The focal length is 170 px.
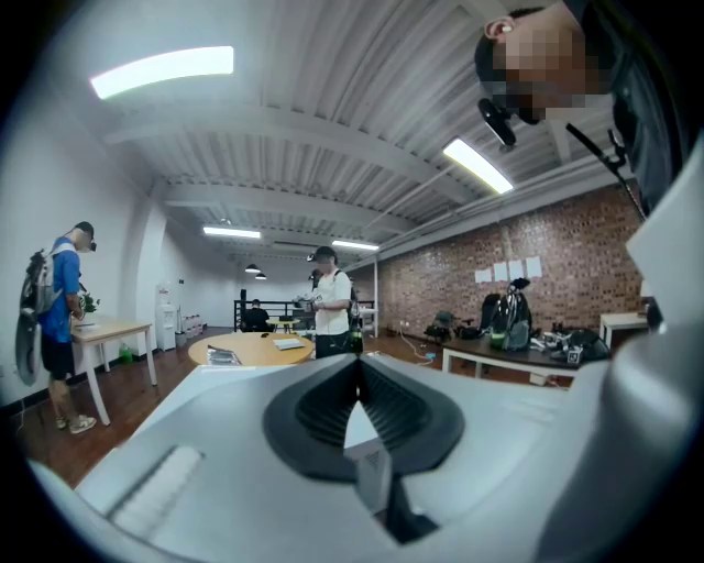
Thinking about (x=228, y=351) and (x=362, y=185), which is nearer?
(x=228, y=351)

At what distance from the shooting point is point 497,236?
211.1 centimetres

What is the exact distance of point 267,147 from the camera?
1.573m

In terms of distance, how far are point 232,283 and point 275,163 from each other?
4064mm

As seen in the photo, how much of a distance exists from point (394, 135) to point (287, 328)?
3607 mm

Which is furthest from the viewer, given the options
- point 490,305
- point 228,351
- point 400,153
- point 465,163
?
point 490,305

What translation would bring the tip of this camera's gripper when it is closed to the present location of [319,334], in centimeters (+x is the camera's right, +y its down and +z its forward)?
(-30.4, 52.4, 140.7)

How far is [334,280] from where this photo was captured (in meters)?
1.502

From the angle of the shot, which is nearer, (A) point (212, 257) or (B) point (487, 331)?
(B) point (487, 331)

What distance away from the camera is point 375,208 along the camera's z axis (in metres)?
3.115

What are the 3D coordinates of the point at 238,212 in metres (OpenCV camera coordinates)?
(-2.373, -1.315, 2.988)

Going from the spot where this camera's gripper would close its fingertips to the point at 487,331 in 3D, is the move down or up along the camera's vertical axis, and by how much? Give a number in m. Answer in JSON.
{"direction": "down", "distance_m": 0.439}

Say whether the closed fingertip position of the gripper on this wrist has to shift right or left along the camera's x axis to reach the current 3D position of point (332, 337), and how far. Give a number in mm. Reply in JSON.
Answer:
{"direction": "left", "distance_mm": 171}

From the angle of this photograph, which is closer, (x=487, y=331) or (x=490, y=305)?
(x=487, y=331)

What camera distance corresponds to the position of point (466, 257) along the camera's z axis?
8.633 feet

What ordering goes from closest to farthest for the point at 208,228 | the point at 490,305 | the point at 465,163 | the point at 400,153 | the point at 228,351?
1. the point at 228,351
2. the point at 465,163
3. the point at 400,153
4. the point at 490,305
5. the point at 208,228

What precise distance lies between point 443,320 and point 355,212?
2661 mm

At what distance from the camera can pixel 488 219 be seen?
2.204 metres

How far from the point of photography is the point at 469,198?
86.54 inches

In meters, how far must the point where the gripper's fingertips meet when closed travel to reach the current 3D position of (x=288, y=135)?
1.813

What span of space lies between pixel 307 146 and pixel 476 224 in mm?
2898

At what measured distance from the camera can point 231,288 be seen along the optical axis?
4.406 metres

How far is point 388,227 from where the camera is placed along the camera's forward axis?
3.270 meters

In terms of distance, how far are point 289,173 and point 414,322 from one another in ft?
12.663

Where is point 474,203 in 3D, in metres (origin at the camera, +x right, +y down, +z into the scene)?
(1.888, -1.079, 2.053)

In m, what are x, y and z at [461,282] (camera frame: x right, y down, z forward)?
(2.038, 0.134, 2.703)

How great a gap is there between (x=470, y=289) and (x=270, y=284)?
4.937 m
